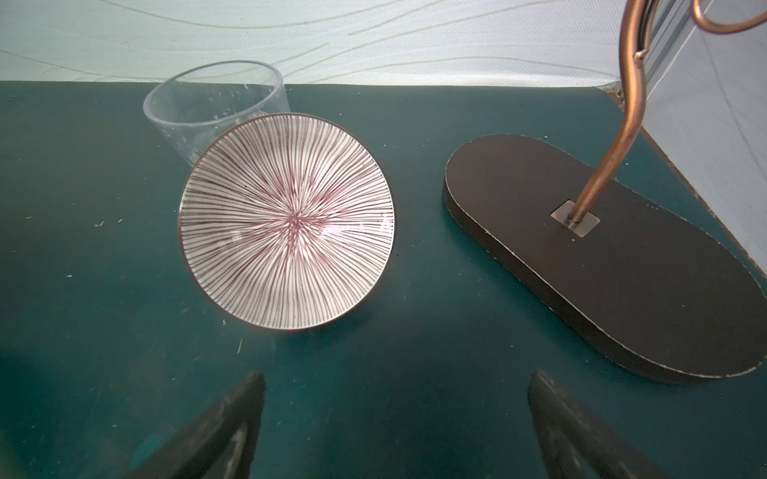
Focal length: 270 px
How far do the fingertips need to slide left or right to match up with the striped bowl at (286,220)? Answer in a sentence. Seen from the wrist camera, the striped bowl at (286,220) is offset from the fingertips by 6.7 centimeters to the left.
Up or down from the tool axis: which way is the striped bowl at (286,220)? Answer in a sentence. For pointing at the striped bowl at (286,220), the required vertical shift in the tool frame is up.
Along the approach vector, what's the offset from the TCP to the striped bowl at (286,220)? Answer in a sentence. In the pointing direction, the distance still to close between the jaws and the striped bowl at (286,220) is 8.8 centimeters.
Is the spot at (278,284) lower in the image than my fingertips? No.
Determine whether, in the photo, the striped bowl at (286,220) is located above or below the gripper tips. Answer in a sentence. The striped bowl at (286,220) appears above the gripper tips in the photo.
